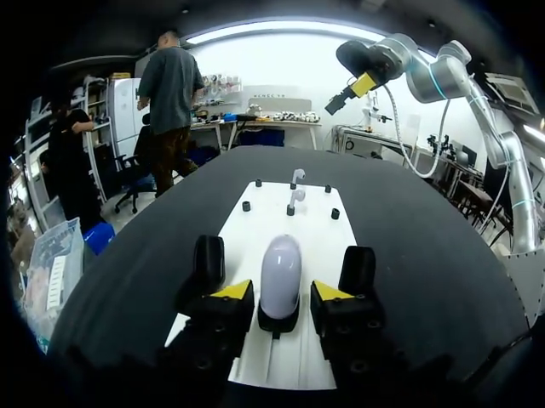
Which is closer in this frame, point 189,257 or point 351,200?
point 189,257

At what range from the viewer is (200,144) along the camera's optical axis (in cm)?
286.8

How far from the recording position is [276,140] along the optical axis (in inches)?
101.95

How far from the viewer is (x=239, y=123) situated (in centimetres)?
237.7

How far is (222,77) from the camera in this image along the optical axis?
2383mm

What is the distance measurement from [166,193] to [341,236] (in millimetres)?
328

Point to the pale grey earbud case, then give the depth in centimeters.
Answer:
[280,270], 9.4 centimeters

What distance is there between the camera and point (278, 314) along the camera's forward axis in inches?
3.75

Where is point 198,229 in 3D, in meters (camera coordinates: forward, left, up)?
(0.216, 0.113, -0.020)

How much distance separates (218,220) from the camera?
235 mm

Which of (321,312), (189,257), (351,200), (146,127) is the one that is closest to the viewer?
(321,312)

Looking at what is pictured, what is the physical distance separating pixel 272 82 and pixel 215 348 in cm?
326.1

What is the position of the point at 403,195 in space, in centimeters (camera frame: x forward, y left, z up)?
(34.3, -26.7, 4.1)

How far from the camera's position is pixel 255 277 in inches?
5.96

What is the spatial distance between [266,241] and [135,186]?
93.44 inches

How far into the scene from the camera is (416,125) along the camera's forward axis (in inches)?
79.46

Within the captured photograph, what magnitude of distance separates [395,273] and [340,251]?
2.80 inches

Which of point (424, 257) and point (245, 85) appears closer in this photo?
point (424, 257)
